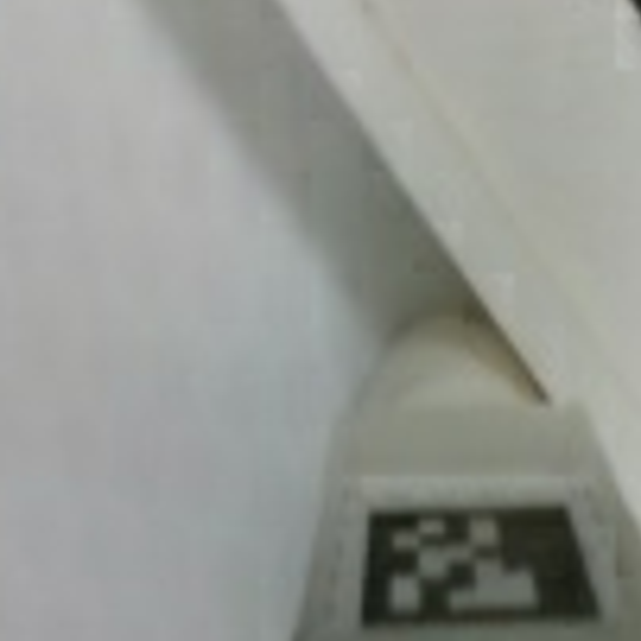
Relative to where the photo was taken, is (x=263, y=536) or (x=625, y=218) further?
(x=263, y=536)

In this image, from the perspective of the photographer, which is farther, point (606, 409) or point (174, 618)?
point (174, 618)

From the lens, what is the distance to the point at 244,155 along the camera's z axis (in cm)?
15.3

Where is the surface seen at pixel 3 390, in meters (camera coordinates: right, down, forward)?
(-0.049, 0.006, 0.161)

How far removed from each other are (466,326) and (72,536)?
0.214ft

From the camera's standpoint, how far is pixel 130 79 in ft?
0.505

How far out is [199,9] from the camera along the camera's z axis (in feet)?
0.498

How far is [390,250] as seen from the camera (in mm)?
153

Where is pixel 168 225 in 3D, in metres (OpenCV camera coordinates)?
(-0.023, -0.008, 0.156)

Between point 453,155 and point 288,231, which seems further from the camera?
point 288,231

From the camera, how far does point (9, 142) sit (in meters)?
0.157

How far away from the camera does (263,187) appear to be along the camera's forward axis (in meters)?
0.154

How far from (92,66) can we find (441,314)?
5.5 cm

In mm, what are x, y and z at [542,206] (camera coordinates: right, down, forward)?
(28, -8, 123)

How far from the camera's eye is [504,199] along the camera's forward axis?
124 mm

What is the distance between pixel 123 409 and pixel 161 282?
13 millimetres

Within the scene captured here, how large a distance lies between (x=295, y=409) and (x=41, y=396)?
39 millimetres

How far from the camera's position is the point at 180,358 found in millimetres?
158

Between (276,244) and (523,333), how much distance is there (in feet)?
0.145

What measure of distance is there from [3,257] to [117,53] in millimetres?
25

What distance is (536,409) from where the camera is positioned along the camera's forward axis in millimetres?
125
